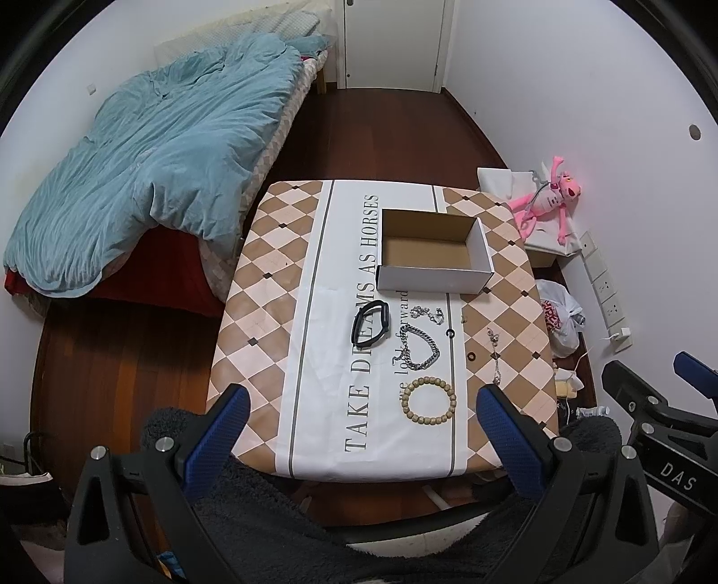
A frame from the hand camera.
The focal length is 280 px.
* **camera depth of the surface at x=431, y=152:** 55 in
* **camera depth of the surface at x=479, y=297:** 18 in
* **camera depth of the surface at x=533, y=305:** 17 in
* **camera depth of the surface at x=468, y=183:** 50 in
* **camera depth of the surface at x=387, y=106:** 67 in
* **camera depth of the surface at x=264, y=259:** 19 in
